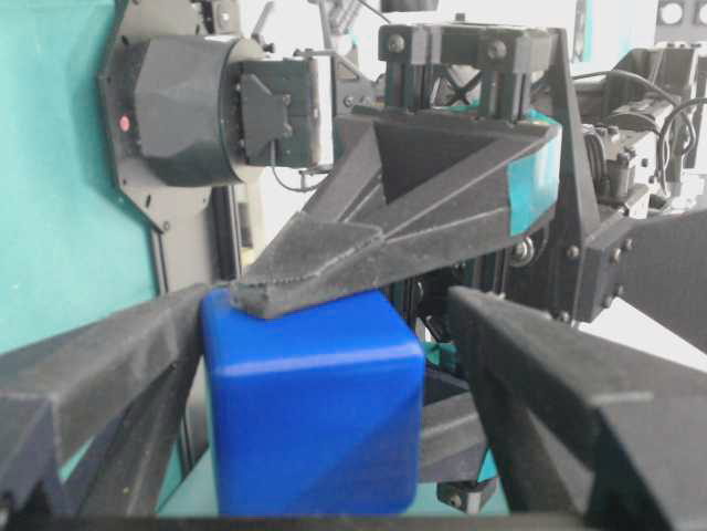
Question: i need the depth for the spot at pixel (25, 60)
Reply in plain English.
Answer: 44.8 cm.

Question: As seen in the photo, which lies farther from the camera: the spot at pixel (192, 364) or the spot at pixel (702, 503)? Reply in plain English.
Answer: I'd go with the spot at pixel (192, 364).

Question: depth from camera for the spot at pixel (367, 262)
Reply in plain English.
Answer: 15.0 cm.

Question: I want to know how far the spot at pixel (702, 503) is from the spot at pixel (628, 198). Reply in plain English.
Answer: Estimated: 19.2 cm.

